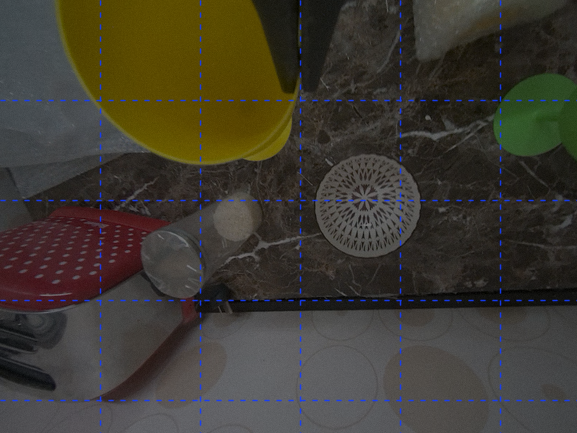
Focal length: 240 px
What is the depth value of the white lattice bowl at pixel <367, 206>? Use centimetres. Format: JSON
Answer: {"value_cm": 30.4}
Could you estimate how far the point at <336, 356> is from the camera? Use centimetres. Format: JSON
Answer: {"value_cm": 33.7}
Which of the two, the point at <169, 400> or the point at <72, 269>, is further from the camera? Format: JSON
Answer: {"value": "point at <169, 400>"}
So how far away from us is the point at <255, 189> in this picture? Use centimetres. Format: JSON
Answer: {"value_cm": 35.8}
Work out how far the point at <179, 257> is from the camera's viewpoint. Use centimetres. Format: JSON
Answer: {"value_cm": 23.3}
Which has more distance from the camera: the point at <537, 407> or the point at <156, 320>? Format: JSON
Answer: {"value": "point at <156, 320>"}
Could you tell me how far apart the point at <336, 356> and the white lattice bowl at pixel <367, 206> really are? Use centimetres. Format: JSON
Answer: {"value_cm": 20.2}
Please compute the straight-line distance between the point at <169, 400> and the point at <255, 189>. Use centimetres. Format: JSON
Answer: {"value_cm": 30.2}
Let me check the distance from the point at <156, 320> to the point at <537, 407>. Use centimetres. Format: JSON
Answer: {"value_cm": 46.5}
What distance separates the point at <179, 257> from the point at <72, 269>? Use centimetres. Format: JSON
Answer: {"value_cm": 16.5}
